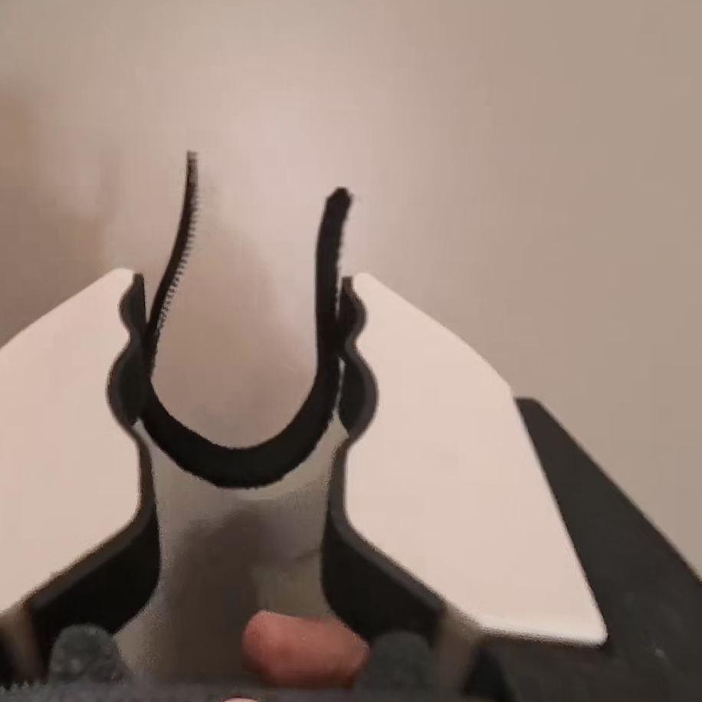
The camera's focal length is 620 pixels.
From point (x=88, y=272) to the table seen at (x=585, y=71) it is 8 inches.
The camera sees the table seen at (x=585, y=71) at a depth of 9 inches.
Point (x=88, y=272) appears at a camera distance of 8 inches.
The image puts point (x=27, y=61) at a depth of 10 inches.
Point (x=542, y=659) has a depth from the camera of 3 inches.
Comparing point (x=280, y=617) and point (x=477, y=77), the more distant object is point (x=477, y=77).
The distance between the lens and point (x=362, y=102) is 9 inches.
